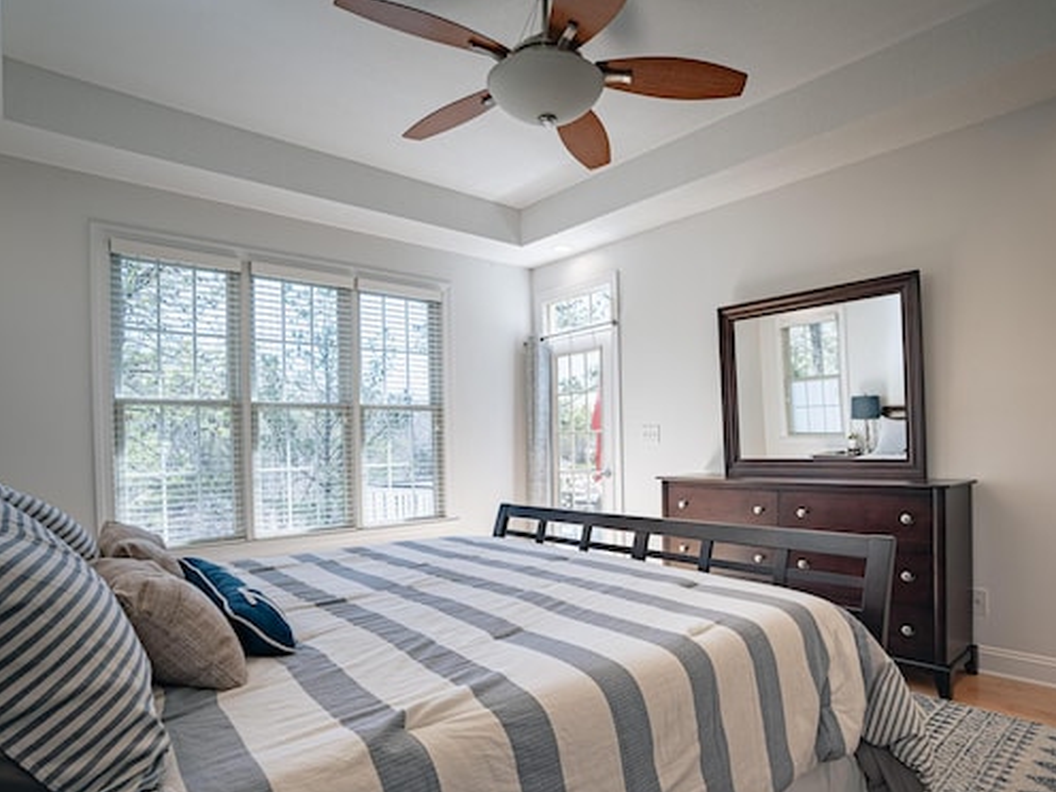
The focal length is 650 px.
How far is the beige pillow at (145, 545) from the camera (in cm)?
163.3
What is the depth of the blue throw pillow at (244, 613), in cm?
137.2
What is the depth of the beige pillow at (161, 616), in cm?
115.8
